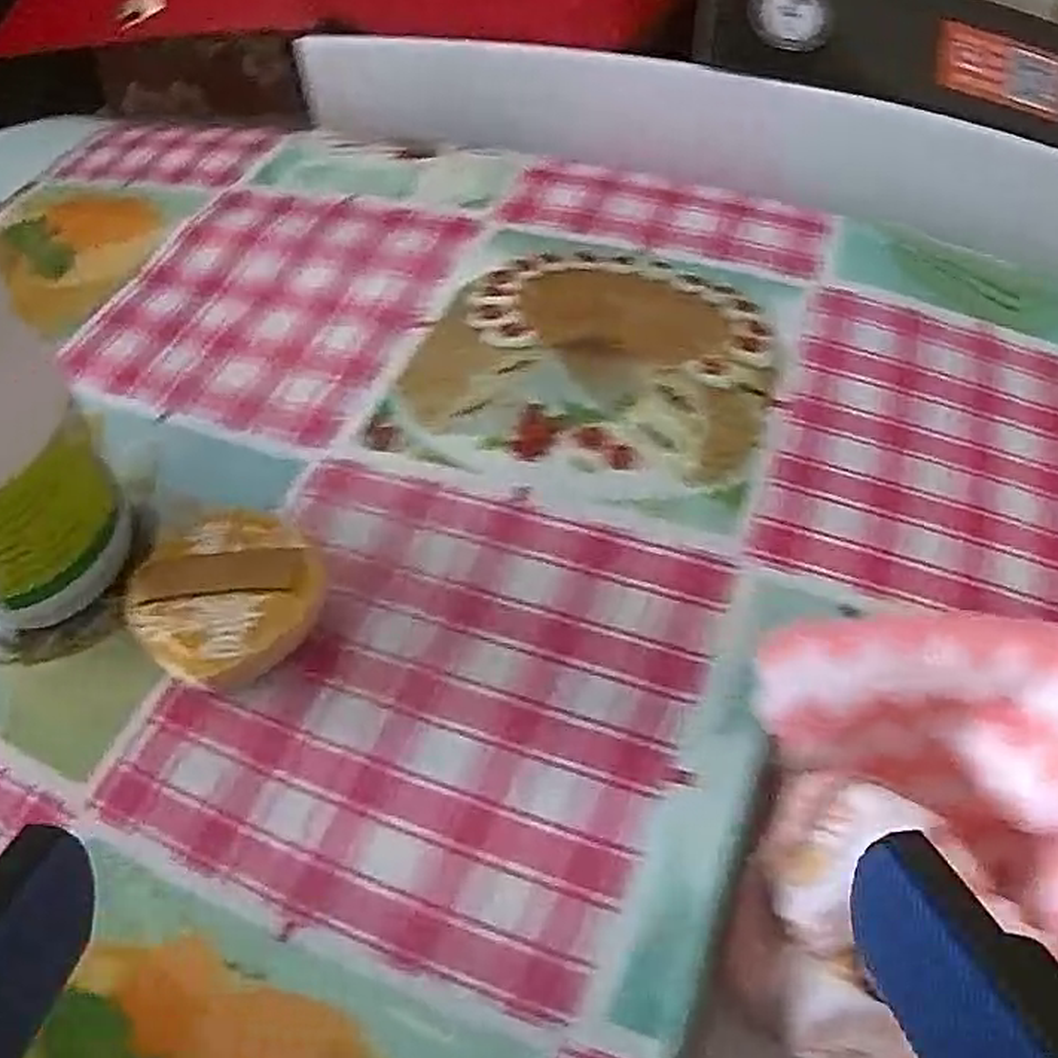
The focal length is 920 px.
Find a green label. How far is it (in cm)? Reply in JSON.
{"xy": [37, 527], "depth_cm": 21.3}
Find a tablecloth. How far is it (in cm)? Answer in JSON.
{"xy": [448, 706], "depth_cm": 21.3}
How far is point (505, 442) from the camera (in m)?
0.263
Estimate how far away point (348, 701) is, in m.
0.217
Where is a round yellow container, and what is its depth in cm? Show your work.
Position in the image: (226, 609)
Opposite edges: (149, 655), (303, 533)
Apparent size = √((303 − 149)² + (655 − 533)²) = 196 px
Physical size ≈ 4.9 cm
Depth = focal length × physical size / apparent size = 920 × 4.9 / 196 = 23.0 cm
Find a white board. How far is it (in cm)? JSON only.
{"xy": [717, 133], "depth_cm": 36.1}
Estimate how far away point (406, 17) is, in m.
0.399
